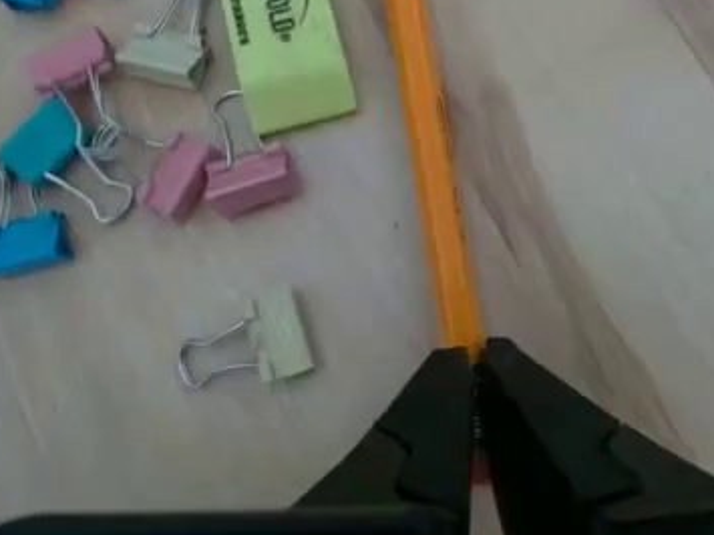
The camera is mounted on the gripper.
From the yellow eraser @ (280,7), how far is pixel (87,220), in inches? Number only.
1.4
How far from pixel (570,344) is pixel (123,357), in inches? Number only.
2.1
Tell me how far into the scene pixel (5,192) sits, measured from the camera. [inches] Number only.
3.4
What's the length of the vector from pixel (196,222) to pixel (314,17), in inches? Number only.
1.1
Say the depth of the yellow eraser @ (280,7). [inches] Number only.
3.2
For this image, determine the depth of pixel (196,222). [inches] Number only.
3.2
